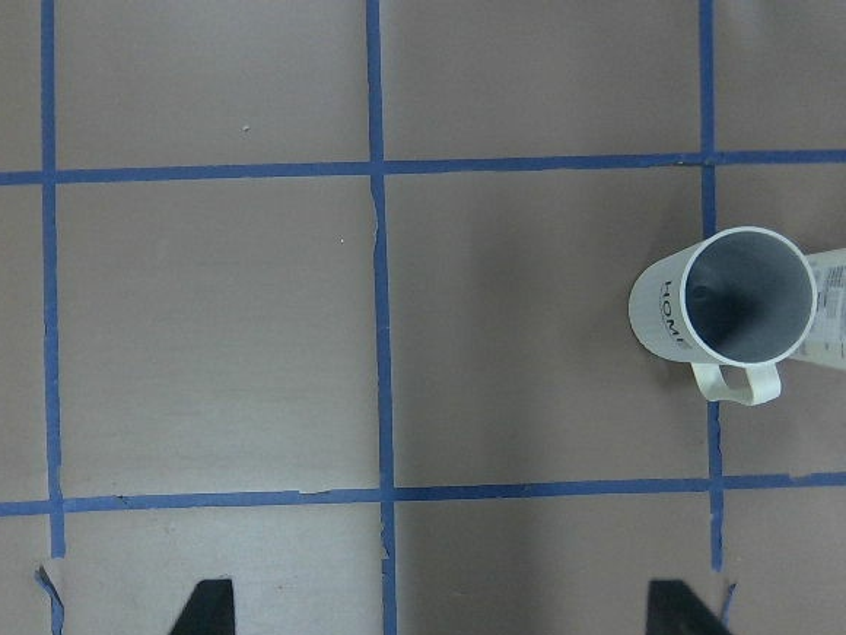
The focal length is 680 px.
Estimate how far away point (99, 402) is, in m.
0.49
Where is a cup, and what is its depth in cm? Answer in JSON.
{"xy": [731, 299], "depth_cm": 47.9}
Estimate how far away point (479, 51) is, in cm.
49.1
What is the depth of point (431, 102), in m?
0.49
